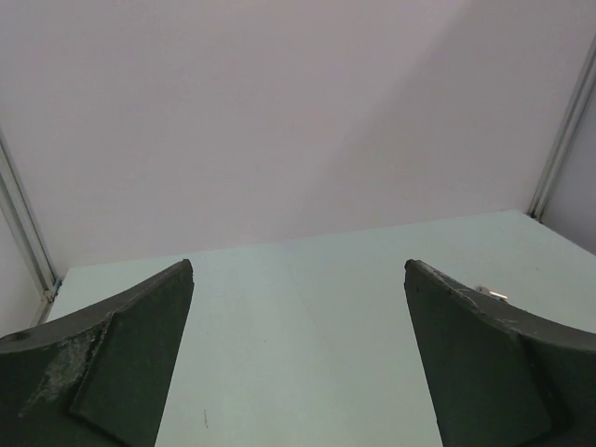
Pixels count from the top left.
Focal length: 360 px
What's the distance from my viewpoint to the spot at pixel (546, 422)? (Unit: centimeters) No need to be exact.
7 centimeters
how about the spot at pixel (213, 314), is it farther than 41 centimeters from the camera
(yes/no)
Yes
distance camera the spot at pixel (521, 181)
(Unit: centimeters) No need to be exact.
93 centimeters
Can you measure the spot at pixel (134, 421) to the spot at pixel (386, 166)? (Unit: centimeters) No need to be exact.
75 centimeters
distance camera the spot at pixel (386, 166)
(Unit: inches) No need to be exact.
31 inches
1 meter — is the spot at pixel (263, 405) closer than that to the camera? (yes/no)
Yes
